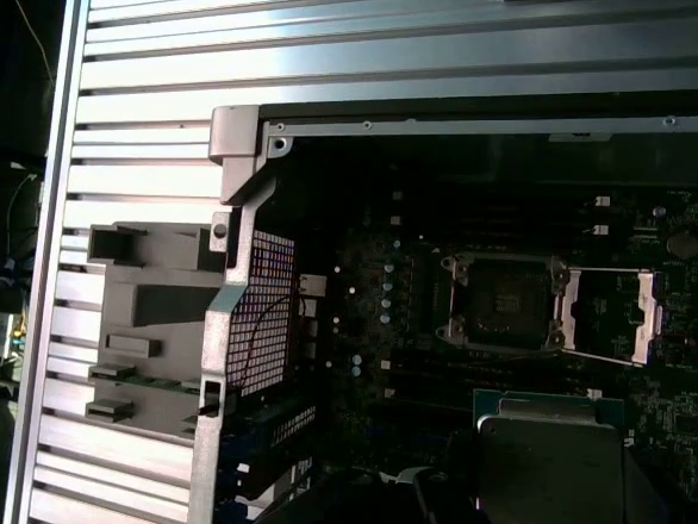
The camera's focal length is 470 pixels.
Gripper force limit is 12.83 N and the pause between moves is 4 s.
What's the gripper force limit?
The gripper force limit is 12.83 N.
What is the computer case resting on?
It is resting on a ridged, silvery surface made of parallel strips.
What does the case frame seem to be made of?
It seems to be made of metal.
For the spot located at (552, 473) and the spot at (310, 61), whose distance to the camera is larger? Return JSON.
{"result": "spot at (310, 61)"}
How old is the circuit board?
Can't tell from the photo.
